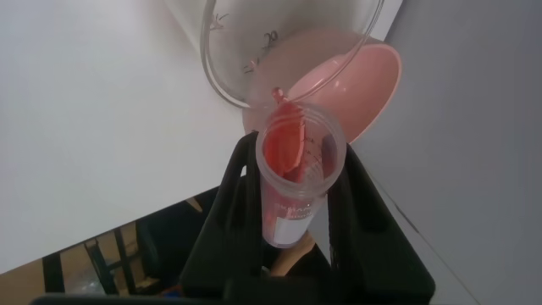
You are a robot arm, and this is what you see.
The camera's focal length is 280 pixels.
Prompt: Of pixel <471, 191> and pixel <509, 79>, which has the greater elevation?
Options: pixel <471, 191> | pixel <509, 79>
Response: pixel <471, 191>

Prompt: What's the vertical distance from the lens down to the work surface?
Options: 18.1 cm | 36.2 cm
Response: 18.1 cm

